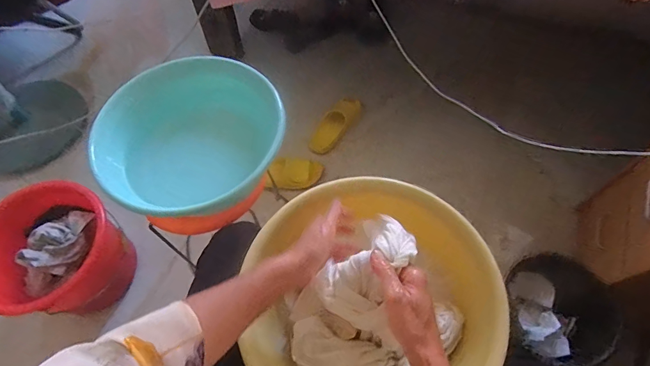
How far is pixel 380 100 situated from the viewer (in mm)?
1357

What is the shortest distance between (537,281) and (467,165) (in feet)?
1.43

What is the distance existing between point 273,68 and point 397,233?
3.898ft

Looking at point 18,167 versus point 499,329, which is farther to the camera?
point 18,167

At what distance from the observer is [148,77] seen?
0.77 metres

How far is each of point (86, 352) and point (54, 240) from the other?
0.75m

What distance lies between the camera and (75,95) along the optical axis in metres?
1.44

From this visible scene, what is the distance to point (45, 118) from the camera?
1.40m

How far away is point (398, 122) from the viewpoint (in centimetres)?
134.4

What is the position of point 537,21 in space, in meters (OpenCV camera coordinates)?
(0.610, -0.465, 1.114)

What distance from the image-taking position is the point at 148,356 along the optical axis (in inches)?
15.09

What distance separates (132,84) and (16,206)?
20.48 inches

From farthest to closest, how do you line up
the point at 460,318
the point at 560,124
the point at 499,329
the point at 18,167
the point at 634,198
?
1. the point at 18,167
2. the point at 560,124
3. the point at 634,198
4. the point at 460,318
5. the point at 499,329

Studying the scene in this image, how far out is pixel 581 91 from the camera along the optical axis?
42.82 inches

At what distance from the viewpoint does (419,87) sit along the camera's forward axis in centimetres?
131.8

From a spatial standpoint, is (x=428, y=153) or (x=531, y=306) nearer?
(x=531, y=306)

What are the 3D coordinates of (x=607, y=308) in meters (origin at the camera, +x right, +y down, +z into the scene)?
(0.611, 0.272, 0.838)

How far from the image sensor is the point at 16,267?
3.192ft

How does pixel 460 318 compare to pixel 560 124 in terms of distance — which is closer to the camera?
pixel 460 318

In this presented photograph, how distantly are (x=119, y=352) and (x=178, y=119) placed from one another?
56.8cm

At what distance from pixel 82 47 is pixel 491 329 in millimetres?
1786

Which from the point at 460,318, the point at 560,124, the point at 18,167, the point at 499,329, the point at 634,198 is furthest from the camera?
the point at 18,167

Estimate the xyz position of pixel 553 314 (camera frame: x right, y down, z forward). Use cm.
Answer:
(53.2, 30.6, 90.0)
